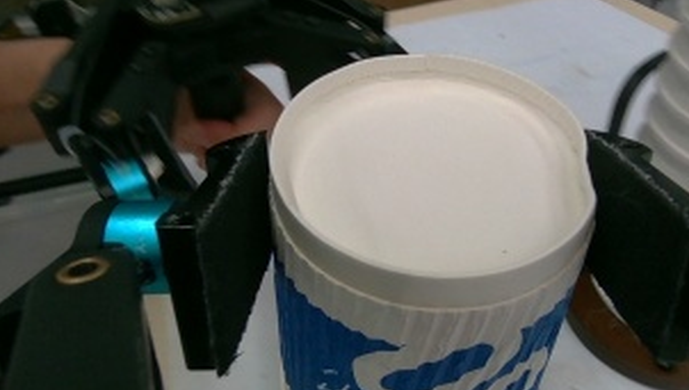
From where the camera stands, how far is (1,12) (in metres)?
2.23

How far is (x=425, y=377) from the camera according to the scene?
0.273 ft

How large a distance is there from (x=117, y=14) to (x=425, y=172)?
0.15 metres

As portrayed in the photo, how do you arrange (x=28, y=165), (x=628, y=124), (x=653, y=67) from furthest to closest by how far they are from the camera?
(x=28, y=165)
(x=628, y=124)
(x=653, y=67)

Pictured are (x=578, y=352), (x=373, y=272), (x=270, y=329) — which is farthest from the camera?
(x=270, y=329)

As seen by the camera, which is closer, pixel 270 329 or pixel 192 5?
pixel 192 5

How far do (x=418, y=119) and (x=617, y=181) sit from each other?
0.04 metres

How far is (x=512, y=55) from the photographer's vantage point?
0.48m

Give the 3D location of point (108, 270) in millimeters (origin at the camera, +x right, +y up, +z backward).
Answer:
(-30, -10, -65)

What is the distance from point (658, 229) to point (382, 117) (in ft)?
0.17

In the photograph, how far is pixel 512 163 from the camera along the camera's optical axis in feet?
0.30

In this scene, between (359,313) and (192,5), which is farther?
(192,5)

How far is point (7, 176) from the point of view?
1.53 m

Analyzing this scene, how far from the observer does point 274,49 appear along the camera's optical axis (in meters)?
0.21

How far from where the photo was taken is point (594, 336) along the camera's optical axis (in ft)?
0.77

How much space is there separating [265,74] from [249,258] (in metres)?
0.43

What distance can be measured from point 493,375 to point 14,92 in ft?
1.05

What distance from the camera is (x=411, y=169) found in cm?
9.0

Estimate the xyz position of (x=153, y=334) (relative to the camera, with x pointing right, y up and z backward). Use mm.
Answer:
(-104, -77, -281)

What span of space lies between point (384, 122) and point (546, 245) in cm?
3.8

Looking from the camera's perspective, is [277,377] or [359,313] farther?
[277,377]

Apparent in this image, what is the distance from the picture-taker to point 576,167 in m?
0.09

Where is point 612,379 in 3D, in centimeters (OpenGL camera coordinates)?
(12.8, -8.9, -22.7)
